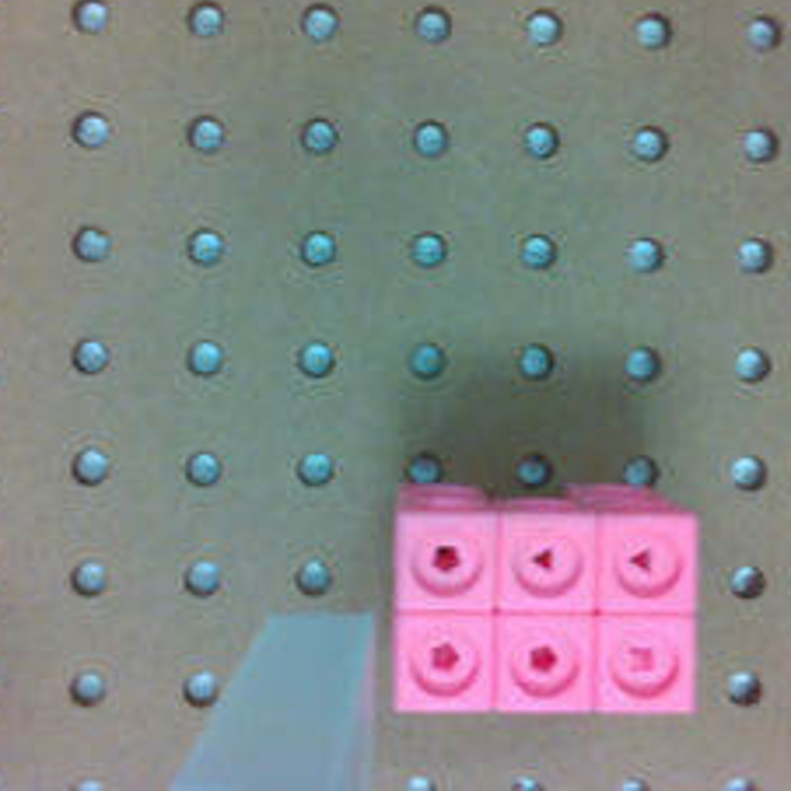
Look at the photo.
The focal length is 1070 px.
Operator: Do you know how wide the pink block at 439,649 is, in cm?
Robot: 1.8 cm.
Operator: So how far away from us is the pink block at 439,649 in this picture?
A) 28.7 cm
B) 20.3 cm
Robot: B) 20.3 cm
